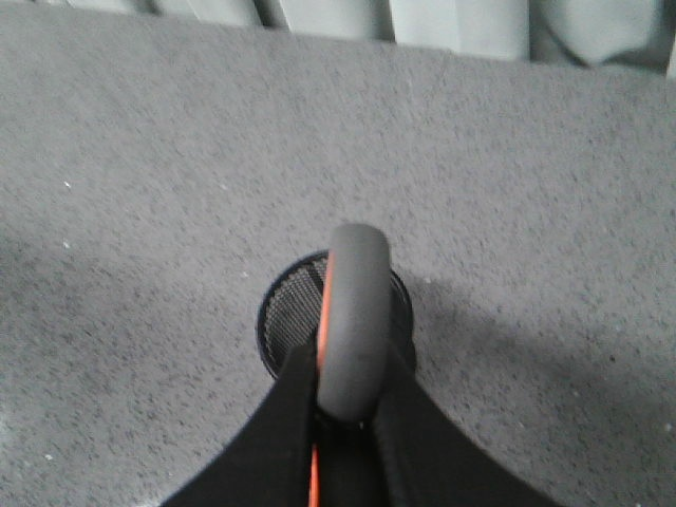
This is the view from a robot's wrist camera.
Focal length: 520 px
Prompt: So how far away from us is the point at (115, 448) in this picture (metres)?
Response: 0.373 metres.

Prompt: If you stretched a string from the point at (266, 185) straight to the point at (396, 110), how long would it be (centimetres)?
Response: 13.6 centimetres.

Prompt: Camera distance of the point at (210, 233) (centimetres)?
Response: 44.4 centimetres.

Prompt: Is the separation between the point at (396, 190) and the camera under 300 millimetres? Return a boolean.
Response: False

